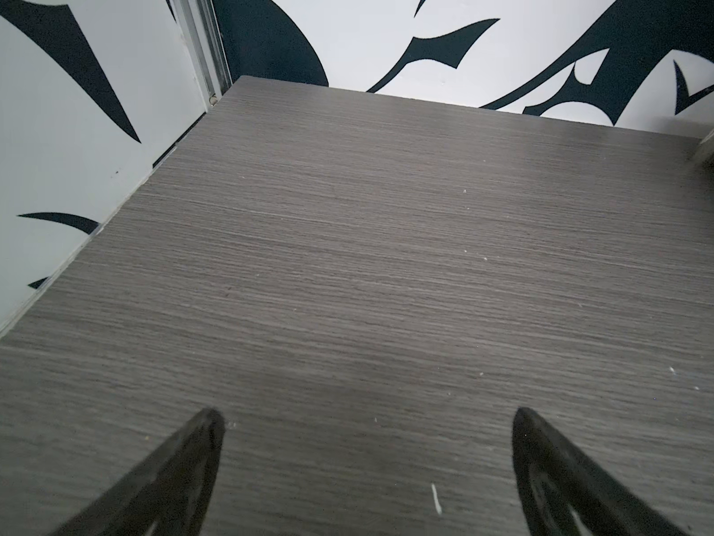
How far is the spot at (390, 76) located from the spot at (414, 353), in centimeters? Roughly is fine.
35 centimeters.
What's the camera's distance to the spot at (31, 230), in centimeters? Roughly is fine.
24 centimeters.
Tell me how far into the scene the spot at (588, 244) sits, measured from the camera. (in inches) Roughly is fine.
9 inches.
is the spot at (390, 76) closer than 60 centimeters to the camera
Yes.
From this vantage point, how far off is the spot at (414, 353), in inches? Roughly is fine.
7 inches.
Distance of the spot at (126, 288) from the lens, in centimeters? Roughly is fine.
20 centimeters.
